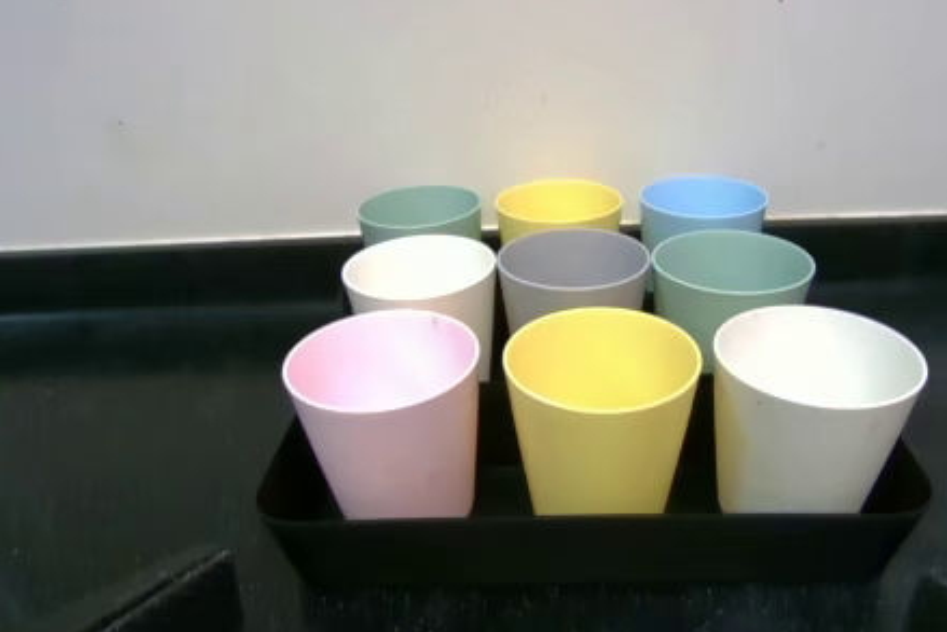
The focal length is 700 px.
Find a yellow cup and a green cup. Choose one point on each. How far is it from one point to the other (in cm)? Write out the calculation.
Yellow cup: pixel (605, 363), depth: about 30.2 cm
Green cup: pixel (443, 208), depth: about 48.9 cm
Offset across the image: about 14.8 cm
Depth offset = 48.9 - 30.2 = 18.7 cm
Straight-line distance = sqrt(offset across the image^2 + depth offset^2) = sqrt(14.8^2 + 18.7^2) = 23.8 cm
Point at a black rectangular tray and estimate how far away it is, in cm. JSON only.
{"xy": [695, 544], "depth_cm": 27.2}
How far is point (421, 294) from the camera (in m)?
0.39
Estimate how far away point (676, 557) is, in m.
0.28
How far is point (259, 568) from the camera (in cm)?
30.3
